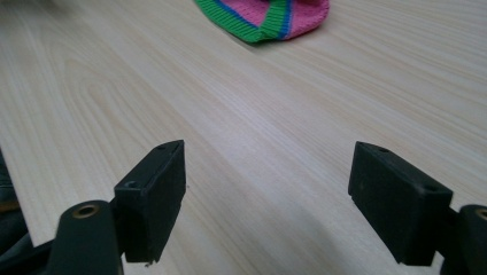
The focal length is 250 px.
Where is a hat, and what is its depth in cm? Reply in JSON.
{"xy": [270, 17], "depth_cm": 22.0}
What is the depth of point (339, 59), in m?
0.193
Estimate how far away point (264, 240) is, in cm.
12.2
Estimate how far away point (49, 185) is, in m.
0.152
